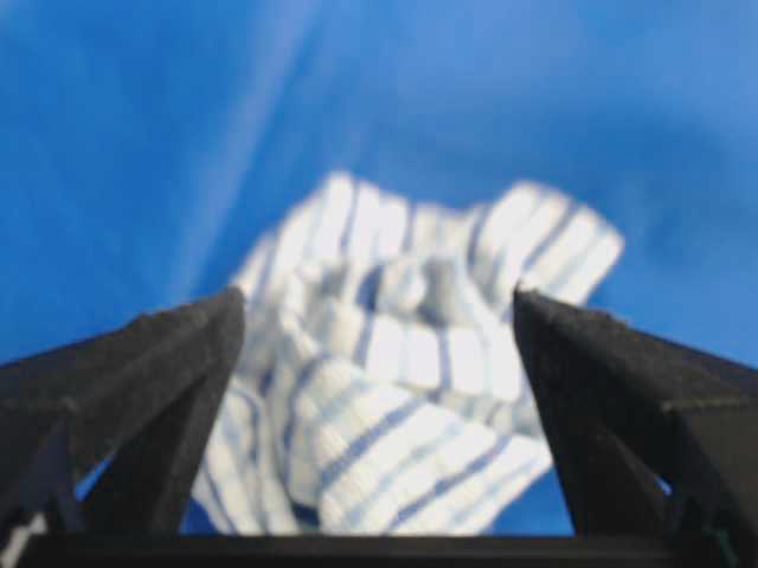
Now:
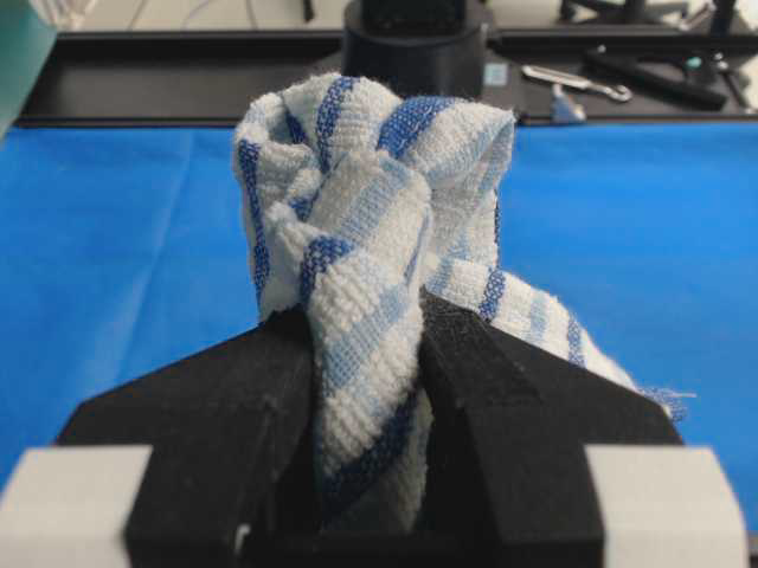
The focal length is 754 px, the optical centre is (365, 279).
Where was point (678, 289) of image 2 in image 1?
out of view
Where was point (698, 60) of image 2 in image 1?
out of view
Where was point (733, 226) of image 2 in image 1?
out of view
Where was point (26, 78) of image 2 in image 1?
out of view
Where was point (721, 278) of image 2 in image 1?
out of view
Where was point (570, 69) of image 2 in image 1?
out of view
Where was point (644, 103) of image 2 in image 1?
out of view
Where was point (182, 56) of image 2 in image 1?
out of view
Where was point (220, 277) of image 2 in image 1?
out of view
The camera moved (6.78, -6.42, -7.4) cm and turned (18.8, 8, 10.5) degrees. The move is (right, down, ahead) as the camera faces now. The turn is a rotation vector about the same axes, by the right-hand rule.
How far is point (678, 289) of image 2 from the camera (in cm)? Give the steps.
In image 1: out of view, so can't triangulate
Depth by eye ≈ 52.0 cm
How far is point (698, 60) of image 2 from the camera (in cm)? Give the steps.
In image 1: out of view, so can't triangulate
Depth by eye ≈ 77.3 cm
